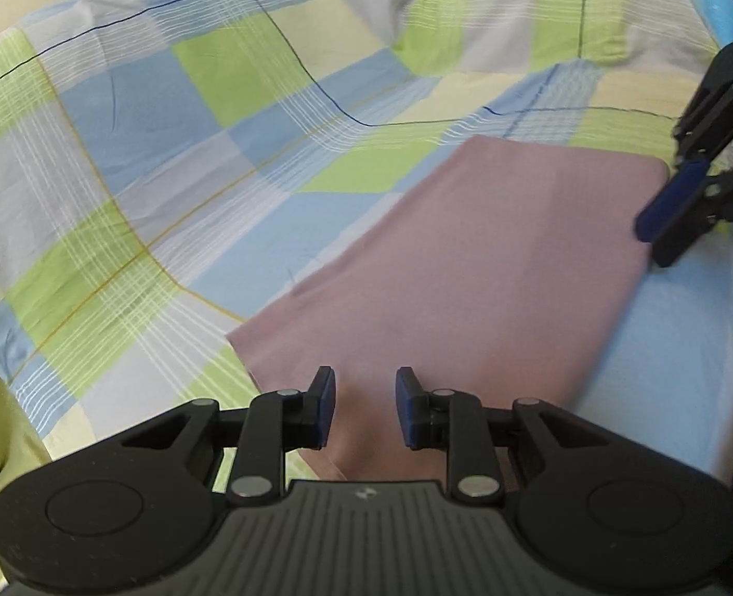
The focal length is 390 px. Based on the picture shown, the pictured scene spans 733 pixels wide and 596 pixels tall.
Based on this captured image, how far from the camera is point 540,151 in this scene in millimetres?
252

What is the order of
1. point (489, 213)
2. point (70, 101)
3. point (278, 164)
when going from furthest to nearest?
point (278, 164) > point (70, 101) > point (489, 213)

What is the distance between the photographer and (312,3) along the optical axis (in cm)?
51.0

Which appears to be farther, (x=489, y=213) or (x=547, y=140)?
(x=547, y=140)

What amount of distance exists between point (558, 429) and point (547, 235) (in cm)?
14.2

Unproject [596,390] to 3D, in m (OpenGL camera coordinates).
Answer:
(0.101, -0.042, -0.145)

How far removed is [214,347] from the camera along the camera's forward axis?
0.904 ft

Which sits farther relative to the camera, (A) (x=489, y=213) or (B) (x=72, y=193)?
(B) (x=72, y=193)

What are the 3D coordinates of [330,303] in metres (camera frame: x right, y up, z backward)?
(-0.022, -0.003, -0.230)

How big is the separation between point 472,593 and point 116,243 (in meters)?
0.439

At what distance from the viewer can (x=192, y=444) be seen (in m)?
0.076

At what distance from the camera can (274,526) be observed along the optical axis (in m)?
0.049

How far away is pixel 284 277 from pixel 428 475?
0.209 m

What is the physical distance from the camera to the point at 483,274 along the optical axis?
196mm

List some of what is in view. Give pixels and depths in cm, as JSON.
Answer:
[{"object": "checked blue-and-green bedsheet", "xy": [174, 158], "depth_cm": 39.9}, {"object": "garment", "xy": [477, 268], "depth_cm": 20.2}]

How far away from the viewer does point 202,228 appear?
1.371 ft

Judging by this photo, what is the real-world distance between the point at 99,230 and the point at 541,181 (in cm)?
42.2

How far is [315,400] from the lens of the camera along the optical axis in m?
0.115
